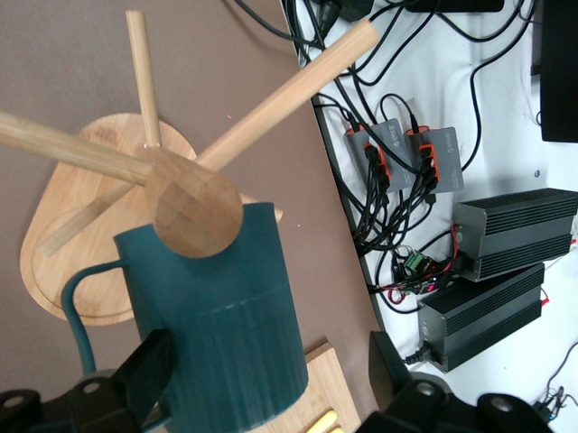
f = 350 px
Question: Distance of the cup located at <221, 335> from the lens? No need to be exact. If it isn't there, say not visible.
Answer: 14 cm

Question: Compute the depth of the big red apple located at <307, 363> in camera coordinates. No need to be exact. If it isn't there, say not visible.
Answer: not visible

